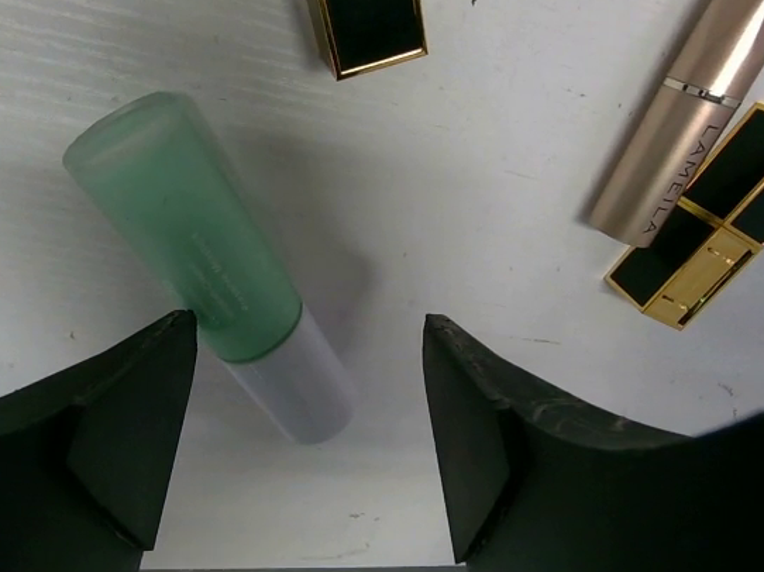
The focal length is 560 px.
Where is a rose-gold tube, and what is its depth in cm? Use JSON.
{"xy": [729, 45], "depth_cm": 14.7}
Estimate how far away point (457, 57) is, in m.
0.15
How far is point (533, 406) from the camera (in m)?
0.08
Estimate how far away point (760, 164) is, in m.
0.17
